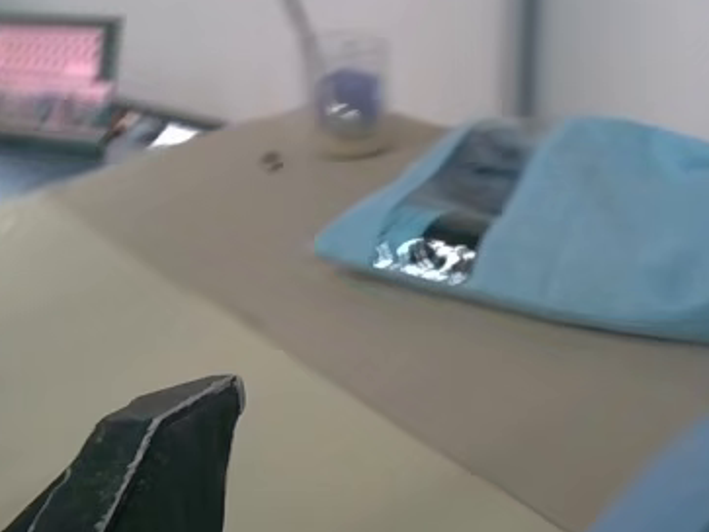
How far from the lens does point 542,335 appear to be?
47.9cm

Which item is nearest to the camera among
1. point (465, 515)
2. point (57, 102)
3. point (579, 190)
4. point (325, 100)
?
point (465, 515)

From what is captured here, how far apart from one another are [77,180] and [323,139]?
23.4cm

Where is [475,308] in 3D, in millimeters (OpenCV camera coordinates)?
(81, 28, 512)

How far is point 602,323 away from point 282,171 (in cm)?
35.6

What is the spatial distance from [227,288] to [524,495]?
270 mm

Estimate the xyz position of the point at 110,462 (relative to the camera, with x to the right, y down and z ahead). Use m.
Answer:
(-0.022, 0.018, 0.071)

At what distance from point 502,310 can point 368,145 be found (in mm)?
303

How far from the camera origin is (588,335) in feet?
1.561

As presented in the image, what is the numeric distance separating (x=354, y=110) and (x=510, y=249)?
0.342 m

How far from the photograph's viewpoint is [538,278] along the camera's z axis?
1.649 ft

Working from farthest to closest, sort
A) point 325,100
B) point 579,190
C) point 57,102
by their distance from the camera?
point 57,102
point 325,100
point 579,190

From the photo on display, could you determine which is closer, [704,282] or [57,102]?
[704,282]

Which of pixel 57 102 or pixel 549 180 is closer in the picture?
pixel 549 180

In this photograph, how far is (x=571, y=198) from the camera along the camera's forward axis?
544 millimetres

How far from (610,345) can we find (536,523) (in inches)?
6.02

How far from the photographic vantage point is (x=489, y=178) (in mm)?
586

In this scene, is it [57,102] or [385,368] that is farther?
[57,102]

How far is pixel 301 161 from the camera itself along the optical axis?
29.32 inches

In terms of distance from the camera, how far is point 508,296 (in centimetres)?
50.5

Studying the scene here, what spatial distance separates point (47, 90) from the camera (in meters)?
1.180

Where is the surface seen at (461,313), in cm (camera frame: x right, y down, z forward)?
(7.1, 3.2, 50.6)

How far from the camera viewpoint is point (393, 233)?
558 millimetres
